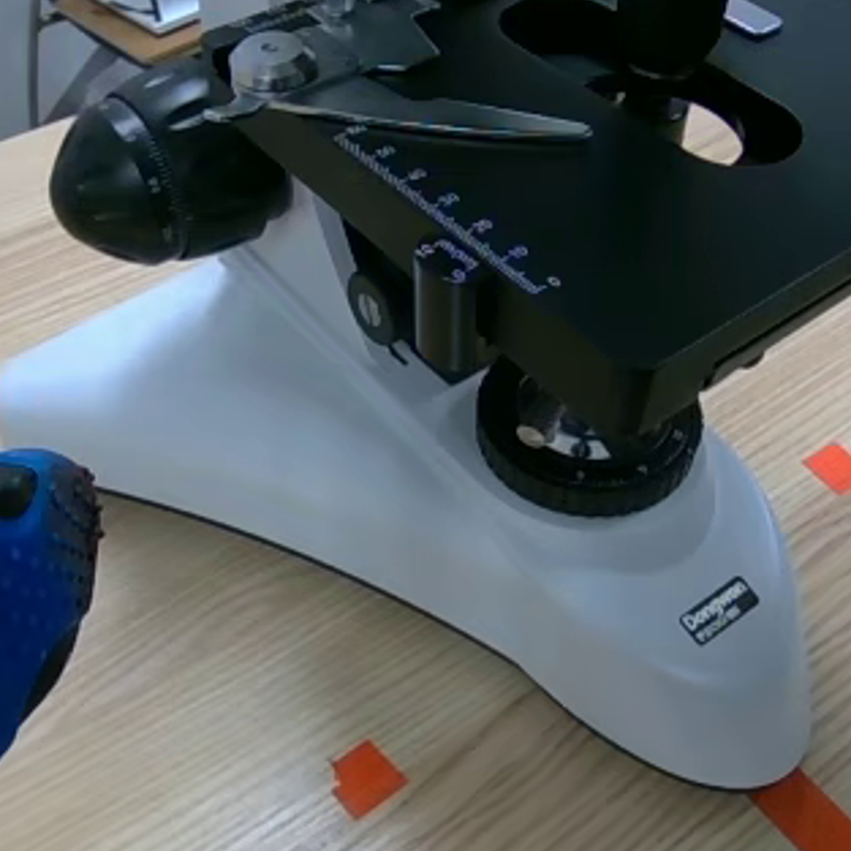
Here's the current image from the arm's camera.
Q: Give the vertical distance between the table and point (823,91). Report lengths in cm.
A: Approx. 18.4 centimetres
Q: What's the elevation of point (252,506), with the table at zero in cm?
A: Approx. 3.3 centimetres
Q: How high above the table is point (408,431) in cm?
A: Approx. 6.7 centimetres
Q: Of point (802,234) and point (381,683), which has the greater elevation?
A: Point (802,234)
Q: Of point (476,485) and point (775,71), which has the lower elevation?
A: Point (476,485)
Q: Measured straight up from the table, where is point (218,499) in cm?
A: Approx. 2.9 centimetres
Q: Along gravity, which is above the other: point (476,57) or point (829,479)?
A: Point (476,57)
